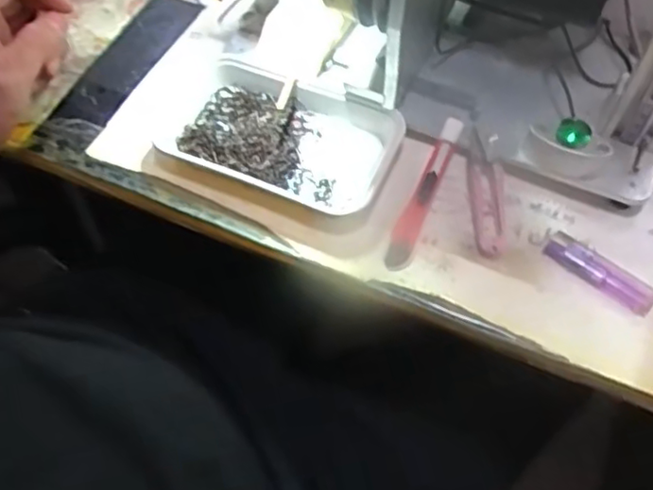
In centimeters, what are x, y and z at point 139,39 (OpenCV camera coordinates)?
(-18.5, -20.4, 63.4)

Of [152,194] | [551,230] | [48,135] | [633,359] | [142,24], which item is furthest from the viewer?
[142,24]

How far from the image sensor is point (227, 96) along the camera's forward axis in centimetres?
55.9

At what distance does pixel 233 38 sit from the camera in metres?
0.587

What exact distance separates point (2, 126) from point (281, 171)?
0.219 metres

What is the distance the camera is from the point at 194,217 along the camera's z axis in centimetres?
49.3

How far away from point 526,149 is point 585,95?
3.29 inches

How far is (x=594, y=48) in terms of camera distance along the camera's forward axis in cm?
54.1

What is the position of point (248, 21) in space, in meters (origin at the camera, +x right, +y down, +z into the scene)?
(-0.072, -0.207, 0.589)

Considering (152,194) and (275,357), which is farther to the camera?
(275,357)

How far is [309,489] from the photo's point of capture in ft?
1.770

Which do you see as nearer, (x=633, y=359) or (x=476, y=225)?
(x=633, y=359)

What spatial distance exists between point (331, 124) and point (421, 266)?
0.156 meters

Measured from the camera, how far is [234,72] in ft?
1.842

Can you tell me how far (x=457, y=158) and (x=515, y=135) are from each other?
46mm

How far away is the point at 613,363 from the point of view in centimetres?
40.5

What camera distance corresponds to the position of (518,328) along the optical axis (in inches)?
16.48

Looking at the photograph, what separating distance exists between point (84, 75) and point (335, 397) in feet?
1.245

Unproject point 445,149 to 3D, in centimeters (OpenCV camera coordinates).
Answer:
(9.0, -7.2, 47.8)

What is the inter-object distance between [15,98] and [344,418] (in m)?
0.378

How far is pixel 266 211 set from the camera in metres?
0.481

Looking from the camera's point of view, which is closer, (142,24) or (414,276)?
(414,276)

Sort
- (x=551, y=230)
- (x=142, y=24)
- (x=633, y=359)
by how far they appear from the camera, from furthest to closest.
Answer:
(x=142, y=24) > (x=551, y=230) > (x=633, y=359)
